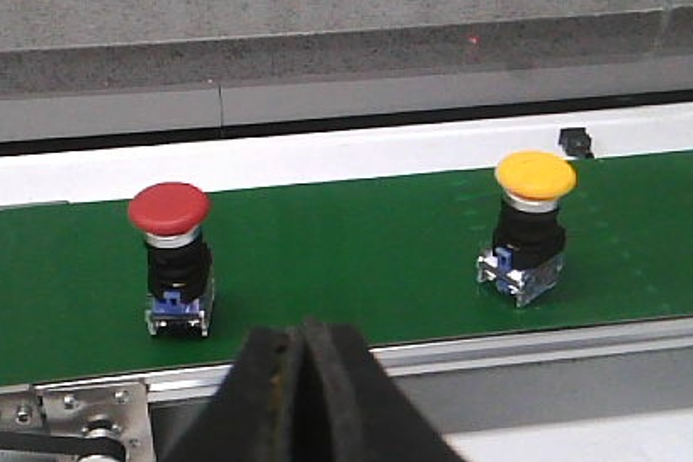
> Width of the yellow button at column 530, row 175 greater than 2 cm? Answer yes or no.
Yes
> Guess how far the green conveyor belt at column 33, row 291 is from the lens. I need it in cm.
45.6
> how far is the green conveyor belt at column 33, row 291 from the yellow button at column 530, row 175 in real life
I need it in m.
0.271
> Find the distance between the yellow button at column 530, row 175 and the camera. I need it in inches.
16.3
